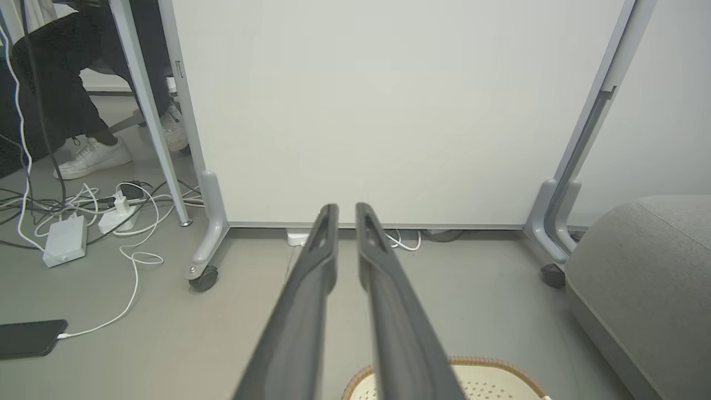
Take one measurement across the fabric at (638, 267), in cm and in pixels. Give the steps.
Real span ≈ 29.5 cm
Endpoints: (638, 201), (638, 368)
Span in pixels = 368 − 201 = 167 px
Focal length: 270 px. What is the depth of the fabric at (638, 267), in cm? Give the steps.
Distance = focal length × real span / span in pixels = 270 × 29.5 / 167 = 47.7 cm
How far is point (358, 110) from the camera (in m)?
0.66
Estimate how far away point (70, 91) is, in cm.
111.8
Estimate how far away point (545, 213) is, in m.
0.82
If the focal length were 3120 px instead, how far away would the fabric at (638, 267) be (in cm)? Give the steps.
Distance = focal length × real span / span in pixels = 3120 × 29.5 / 167 = 551.1 cm
